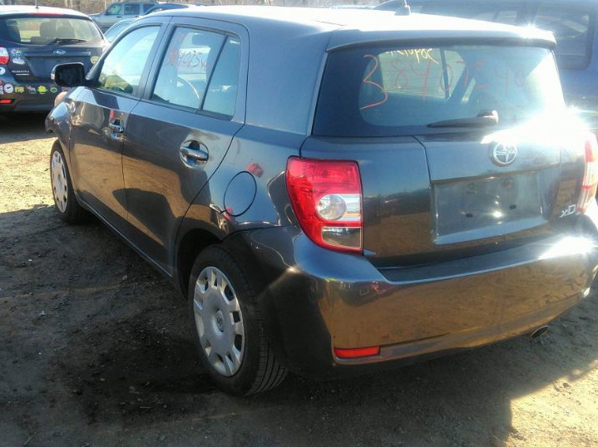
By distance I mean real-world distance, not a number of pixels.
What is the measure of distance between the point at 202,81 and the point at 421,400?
1.95m

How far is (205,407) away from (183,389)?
0.64ft

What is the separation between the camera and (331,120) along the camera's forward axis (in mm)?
2795

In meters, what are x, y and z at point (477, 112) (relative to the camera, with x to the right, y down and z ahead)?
(0.77, -0.48, 3.07)

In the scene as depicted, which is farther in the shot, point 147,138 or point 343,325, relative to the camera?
point 147,138

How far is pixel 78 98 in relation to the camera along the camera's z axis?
498 centimetres

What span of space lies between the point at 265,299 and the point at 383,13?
1660 mm

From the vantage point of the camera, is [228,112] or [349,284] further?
[228,112]

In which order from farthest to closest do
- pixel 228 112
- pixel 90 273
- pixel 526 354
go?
pixel 90 273 → pixel 526 354 → pixel 228 112

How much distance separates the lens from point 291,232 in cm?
276

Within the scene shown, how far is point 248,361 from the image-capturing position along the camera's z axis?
3.08 m

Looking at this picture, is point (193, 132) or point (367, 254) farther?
point (193, 132)

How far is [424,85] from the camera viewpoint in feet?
9.98

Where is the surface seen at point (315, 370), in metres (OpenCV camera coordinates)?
(0.07, 0.60, 2.83)

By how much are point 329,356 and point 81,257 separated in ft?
9.44

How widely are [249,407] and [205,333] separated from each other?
0.42 m

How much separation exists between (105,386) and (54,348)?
0.54 metres

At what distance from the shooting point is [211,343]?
3.34 meters

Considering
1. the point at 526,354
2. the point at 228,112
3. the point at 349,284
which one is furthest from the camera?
the point at 526,354

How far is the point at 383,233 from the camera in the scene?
2.76 m

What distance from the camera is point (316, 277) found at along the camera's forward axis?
268cm

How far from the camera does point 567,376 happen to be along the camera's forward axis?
376cm

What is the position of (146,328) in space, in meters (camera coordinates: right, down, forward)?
(-0.89, 0.62, 4.00)
